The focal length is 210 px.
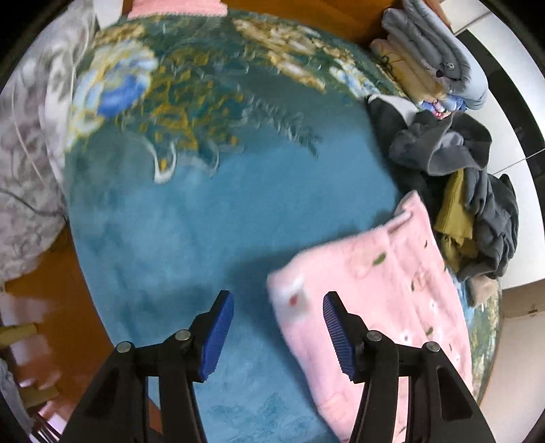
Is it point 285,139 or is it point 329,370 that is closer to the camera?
point 329,370

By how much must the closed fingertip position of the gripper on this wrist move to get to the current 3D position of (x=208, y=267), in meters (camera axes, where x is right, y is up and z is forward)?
(-0.049, 0.014, 0.017)

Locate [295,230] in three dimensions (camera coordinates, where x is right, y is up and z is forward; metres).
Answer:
(0.018, 0.008, 0.188)

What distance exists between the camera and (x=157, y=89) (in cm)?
15.9

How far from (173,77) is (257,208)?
195 mm

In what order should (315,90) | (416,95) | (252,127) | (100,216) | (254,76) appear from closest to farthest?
1. (100,216)
2. (252,127)
3. (254,76)
4. (315,90)
5. (416,95)

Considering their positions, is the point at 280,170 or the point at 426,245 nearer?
the point at 280,170

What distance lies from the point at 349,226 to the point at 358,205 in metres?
0.04

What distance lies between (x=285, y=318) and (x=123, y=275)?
12.0cm

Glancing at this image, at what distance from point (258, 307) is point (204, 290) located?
4.3 centimetres

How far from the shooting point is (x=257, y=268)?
16.3cm

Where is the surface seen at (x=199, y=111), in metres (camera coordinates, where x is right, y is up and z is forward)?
(-0.078, 0.130, 0.175)

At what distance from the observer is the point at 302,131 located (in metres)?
0.23

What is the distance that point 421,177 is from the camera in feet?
0.94

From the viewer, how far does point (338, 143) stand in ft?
0.84

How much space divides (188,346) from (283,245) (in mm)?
124

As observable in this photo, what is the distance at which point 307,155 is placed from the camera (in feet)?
0.73

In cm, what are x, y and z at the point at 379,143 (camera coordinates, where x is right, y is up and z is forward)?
(18.7, 17.3, 31.6)

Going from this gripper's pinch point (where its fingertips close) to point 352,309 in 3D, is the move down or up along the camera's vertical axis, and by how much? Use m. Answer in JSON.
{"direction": "down", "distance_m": 0.031}

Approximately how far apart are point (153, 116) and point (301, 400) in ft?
0.99

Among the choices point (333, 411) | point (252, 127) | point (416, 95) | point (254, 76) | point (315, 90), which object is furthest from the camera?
point (416, 95)

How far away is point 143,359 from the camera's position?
6.1 centimetres

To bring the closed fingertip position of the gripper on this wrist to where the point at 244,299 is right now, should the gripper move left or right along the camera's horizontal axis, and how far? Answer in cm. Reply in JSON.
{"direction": "left", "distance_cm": 2.3}

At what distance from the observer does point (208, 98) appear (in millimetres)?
184

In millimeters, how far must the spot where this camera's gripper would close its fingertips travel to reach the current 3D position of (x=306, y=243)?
72

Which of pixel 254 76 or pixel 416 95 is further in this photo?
pixel 416 95

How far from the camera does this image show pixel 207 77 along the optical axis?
0.19 m
